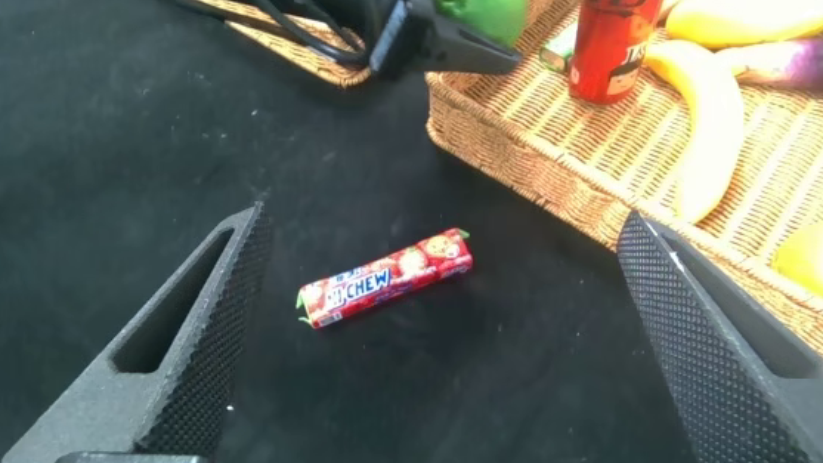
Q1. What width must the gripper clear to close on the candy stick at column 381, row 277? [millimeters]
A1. 29mm

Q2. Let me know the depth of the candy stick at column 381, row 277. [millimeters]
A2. 348mm

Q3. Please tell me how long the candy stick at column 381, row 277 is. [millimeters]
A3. 128mm

